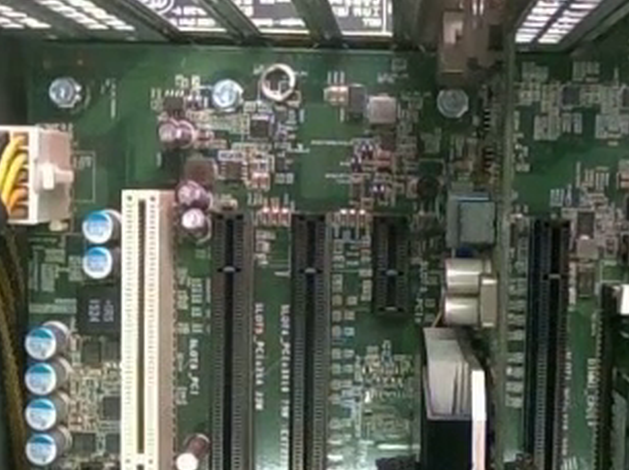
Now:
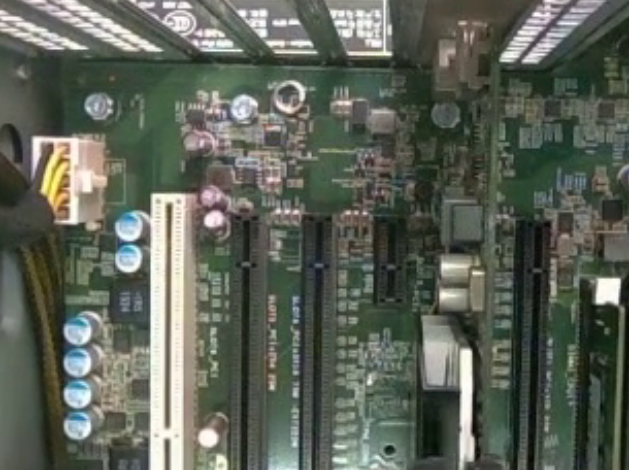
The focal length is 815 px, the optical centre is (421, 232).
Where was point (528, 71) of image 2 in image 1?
[546, 52]
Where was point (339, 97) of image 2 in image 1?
[333, 83]
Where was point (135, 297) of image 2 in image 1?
[105, 306]
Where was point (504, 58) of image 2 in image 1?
[519, 37]
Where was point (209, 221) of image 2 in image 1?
[187, 221]
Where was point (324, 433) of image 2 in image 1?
[317, 457]
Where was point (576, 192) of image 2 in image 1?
[597, 189]
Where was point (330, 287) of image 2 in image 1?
[324, 294]
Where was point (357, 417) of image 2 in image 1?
[354, 439]
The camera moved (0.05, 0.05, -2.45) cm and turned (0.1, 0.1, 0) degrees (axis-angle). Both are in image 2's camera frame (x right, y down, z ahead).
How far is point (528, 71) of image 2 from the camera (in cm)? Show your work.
Same point in image 1: (546, 52)
Lens distortion: small
Corrected for the turn = (546, 52) rotated by (-0.1, -0.1, 0) degrees = (544, 54)
Disparity in y = 54 - 71 = -17 px
Pixels from centre = 54 - 232 = -178 px
Depth = (focal length * move down - pixels from centre * move ahead) / disparity = (815 * 0.05 - (-178) * (-2.45)) / (-17) = (40.75 - 436.1) / (-17) = -395.35 / (-17) = 23.3 cm
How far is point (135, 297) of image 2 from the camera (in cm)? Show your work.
Same point in image 1: (105, 306)
Lens distortion: small
Corrected for the turn = (105, 306) rotated by (-0.1, -0.1, 0) degrees = (103, 307)
Disparity in x = 103 - 135 = -32 px
Pixels from centre = 103 - 421 = -318 px
Depth = (focal length * move right - pixels from centre * move ahead) / disparity = (815 * 0.05 - (-318) * (-2.45)) / (-32) = (40.75 - 779.1) / (-32) = -738.35 / (-32) = 23.1 cm
